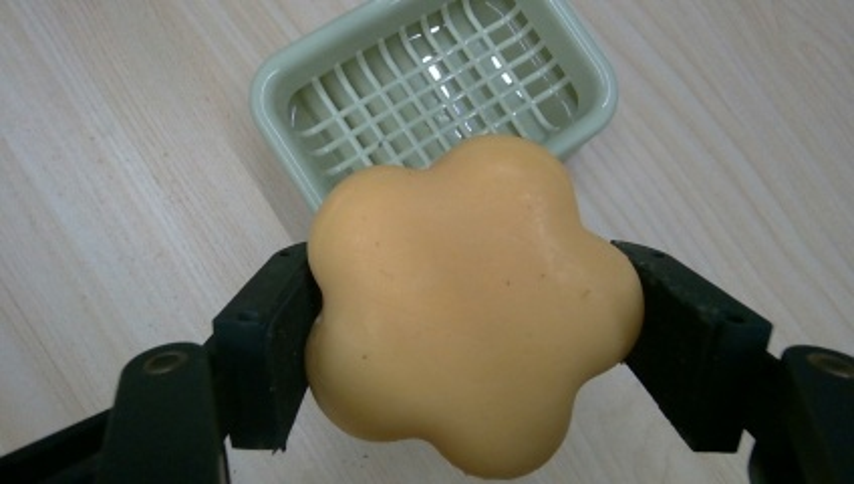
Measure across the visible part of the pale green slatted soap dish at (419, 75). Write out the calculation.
Actual size ~ 12.7 cm
Edge pixels: (257, 122), (598, 52)
Size in pixels = sqrt((598 - 257)**2 + (122 - 52)**2) = 348 px
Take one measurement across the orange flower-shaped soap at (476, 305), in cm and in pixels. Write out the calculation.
Actual size ~ 5.6 cm
Edge pixels: (326, 303), (642, 309)
Size in pixels = sqrt((642 - 326)**2 + (309 - 303)**2) = 316 px
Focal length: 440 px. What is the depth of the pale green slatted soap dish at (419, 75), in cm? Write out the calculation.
Distance from the camera = focal length * actual size / size in pixels = 440 * 12.7 / 348 = 16.1 cm
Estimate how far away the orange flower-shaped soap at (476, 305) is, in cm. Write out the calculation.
Distance from the camera = focal length * actual size / size in pixels = 440 * 5.6 / 316 = 7.8 cm
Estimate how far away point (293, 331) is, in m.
0.07
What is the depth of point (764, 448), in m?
0.06
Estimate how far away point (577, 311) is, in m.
0.07
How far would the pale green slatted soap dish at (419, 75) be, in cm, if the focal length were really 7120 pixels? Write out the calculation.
Distance from the camera = focal length * actual size / size in pixels = 7120 * 12.7 / 348 = 259.8 cm
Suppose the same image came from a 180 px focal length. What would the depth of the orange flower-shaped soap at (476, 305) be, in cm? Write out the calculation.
Distance from the camera = focal length * actual size / size in pixels = 180 * 5.6 / 316 = 3.2 cm
